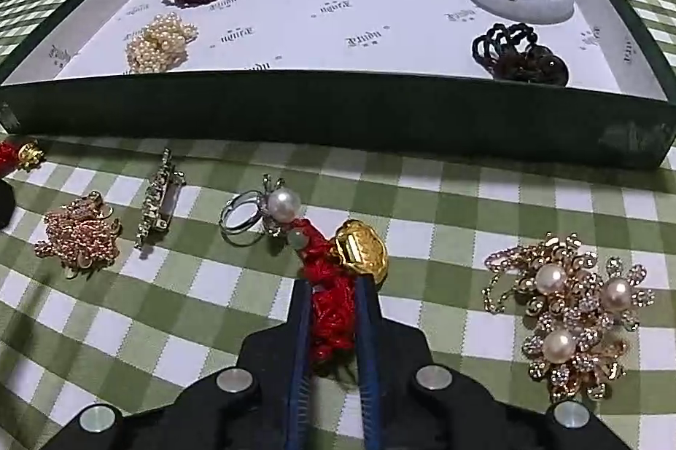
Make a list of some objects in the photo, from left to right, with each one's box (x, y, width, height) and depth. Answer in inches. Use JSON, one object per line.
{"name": "rose gold brooch", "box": [34, 191, 87, 87], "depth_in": 5.9}
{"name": "pearl flower brooch", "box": [126, 12, 72, 62], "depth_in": 8.6}
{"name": "pearl flower brooch", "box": [483, 234, 171, 169], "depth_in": 4.0}

